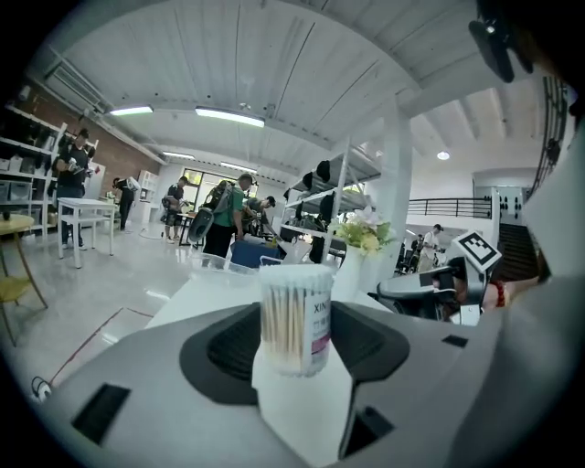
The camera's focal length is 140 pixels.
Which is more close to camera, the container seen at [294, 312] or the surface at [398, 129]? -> I'd say the container seen at [294, 312].
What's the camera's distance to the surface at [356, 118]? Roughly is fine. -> 165 cm or so.
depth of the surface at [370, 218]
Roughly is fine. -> Estimated at 38 cm.
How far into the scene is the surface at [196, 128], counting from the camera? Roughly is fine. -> 243 cm from the camera.
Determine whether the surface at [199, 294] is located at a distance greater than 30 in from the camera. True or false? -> False.
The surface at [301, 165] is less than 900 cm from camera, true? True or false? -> True.
